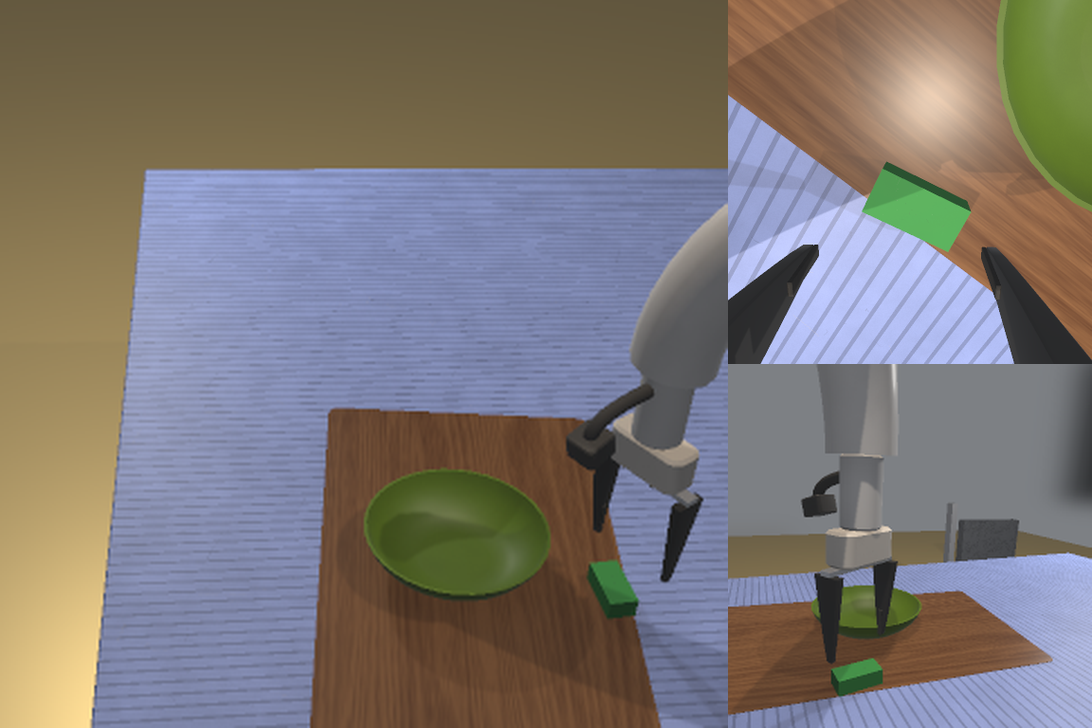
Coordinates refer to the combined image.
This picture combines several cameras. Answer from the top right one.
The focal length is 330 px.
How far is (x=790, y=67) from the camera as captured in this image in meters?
0.196

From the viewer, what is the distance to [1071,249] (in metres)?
0.218

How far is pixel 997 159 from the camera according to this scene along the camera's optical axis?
0.672 feet

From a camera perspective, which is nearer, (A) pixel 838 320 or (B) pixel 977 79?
(B) pixel 977 79

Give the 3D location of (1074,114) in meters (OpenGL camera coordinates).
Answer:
(0.096, 0.039, -0.190)

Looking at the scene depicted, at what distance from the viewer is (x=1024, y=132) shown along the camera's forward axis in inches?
6.46

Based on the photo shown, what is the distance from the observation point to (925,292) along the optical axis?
0.232 metres

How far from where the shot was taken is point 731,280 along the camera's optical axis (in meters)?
0.236

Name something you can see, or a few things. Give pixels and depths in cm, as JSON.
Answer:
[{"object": "block", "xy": [917, 206], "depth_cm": 19.4}]

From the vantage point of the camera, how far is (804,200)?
218 mm

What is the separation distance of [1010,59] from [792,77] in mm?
123

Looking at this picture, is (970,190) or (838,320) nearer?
(970,190)

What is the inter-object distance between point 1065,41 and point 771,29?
0.165 meters

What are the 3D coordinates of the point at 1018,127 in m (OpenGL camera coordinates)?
(0.052, 0.026, -0.157)

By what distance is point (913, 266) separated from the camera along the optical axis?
0.227m

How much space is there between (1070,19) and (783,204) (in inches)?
7.99

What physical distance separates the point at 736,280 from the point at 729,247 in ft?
0.083
